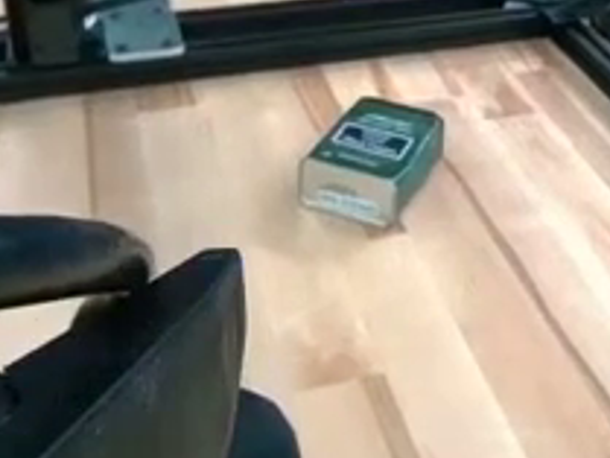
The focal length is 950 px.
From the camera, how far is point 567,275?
499 mm

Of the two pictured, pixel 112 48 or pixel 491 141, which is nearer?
pixel 491 141

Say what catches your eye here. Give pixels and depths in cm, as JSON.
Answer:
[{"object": "small green box", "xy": [372, 164], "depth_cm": 53.2}]

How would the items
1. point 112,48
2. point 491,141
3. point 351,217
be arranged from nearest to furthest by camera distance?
point 351,217 → point 491,141 → point 112,48

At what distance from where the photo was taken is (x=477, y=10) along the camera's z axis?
71.9 cm

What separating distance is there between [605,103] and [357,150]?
0.205 meters

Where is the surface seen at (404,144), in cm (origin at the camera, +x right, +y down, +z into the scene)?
(5.8, -5.0, 54.7)

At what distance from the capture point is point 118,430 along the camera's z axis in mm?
78

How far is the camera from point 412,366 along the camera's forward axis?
453mm

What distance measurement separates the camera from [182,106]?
64.3 centimetres

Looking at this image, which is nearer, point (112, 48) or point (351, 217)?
point (351, 217)

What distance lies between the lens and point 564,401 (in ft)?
1.418

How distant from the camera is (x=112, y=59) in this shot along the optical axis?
65.3cm

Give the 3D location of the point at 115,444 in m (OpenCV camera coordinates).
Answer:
(-0.014, 0.016, 0.077)

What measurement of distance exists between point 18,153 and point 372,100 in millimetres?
217

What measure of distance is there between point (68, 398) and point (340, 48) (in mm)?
630

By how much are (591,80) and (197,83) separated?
11.00 inches

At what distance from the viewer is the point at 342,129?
22.04 inches
